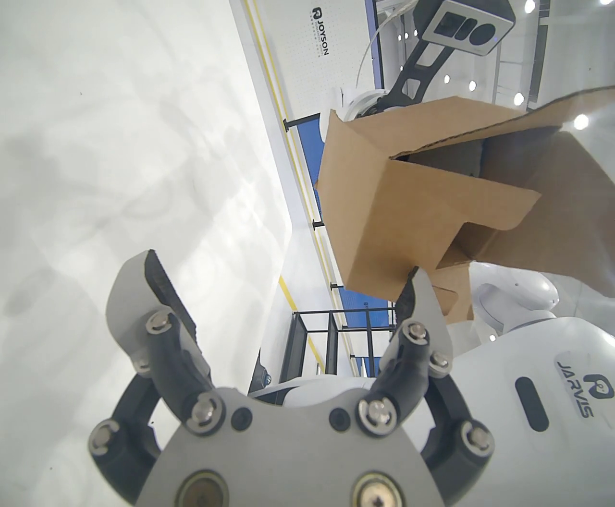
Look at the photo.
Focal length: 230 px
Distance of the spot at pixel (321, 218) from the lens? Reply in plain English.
The distance from the camera to the spot at pixel (321, 218) is 369.3 centimetres.
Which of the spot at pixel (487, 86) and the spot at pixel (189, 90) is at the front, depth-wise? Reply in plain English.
Looking at the spot at pixel (487, 86) and the spot at pixel (189, 90), what sits nearer the lens is the spot at pixel (189, 90).
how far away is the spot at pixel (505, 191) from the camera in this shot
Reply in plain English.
The camera is separated from the spot at pixel (505, 191) by 8.8 centimetres.
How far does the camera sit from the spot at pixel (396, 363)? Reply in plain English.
Along the camera's viewing axis, the spot at pixel (396, 363) is 7.4 centimetres out.
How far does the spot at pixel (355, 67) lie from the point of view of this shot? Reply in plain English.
The camera is separated from the spot at pixel (355, 67) by 224.0 centimetres.
